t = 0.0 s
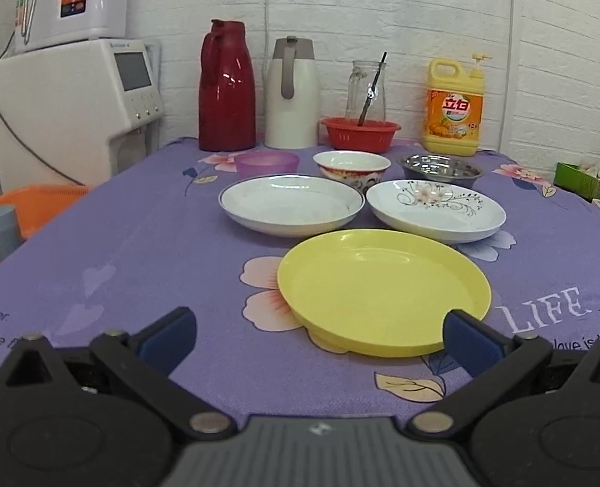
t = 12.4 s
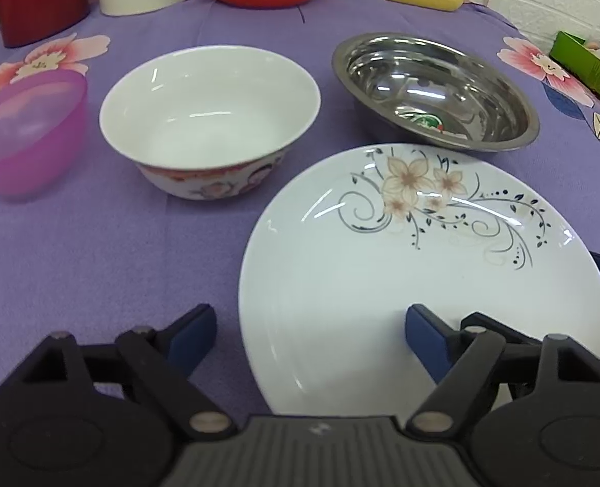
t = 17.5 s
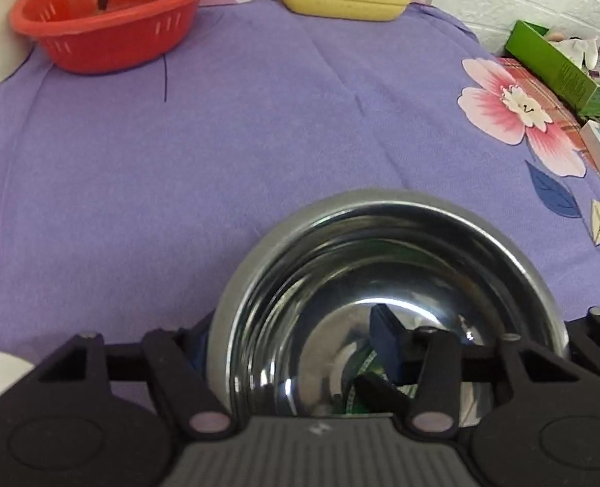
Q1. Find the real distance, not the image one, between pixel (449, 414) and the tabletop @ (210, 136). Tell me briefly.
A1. Straight-line distance, pixel (449, 414) to the tabletop @ (210, 136): 211mm.

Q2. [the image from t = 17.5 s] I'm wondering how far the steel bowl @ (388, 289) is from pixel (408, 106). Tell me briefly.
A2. The estimated distance from the steel bowl @ (388, 289) to pixel (408, 106) is 171mm.

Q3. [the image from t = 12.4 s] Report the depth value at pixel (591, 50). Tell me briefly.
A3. Pixel (591, 50) has a depth from the camera of 565mm.

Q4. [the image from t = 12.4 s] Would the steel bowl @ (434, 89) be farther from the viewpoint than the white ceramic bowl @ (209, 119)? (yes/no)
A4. yes

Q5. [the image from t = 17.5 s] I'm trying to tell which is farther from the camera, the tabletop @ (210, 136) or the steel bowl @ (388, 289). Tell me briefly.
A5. As for the tabletop @ (210, 136) and the steel bowl @ (388, 289), the farther away is the tabletop.

